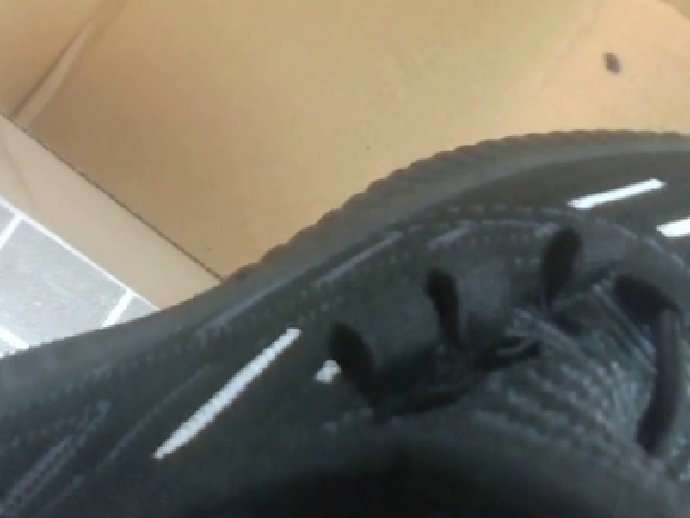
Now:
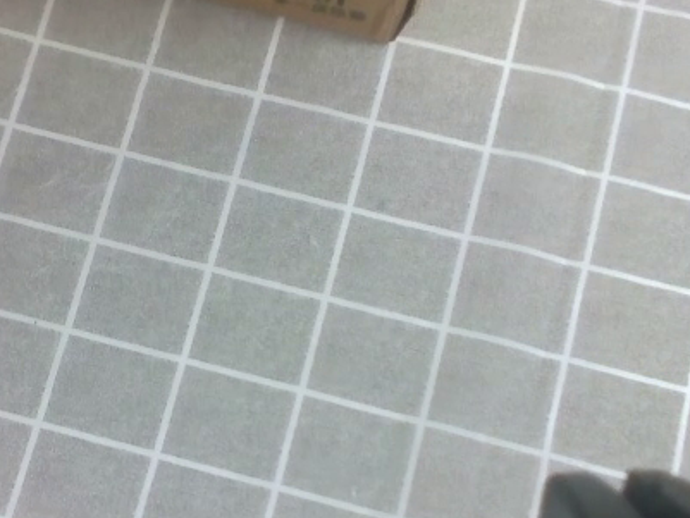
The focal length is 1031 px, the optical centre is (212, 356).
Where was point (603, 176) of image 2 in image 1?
out of view
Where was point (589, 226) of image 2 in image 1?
out of view
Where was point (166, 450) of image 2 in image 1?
out of view
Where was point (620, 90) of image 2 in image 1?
out of view
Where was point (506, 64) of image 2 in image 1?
out of view
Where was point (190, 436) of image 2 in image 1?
out of view
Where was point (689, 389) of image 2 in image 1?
out of view
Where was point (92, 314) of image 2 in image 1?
out of view
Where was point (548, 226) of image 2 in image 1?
out of view
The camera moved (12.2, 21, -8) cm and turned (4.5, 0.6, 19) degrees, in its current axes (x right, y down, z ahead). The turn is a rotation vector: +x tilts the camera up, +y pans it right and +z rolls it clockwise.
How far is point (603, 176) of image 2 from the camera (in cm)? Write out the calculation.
Match in image 1: out of view, so can't triangulate
Depth: about 42.5 cm
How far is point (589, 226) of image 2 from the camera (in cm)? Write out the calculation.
Match in image 1: out of view, so can't triangulate
Depth: about 42.0 cm
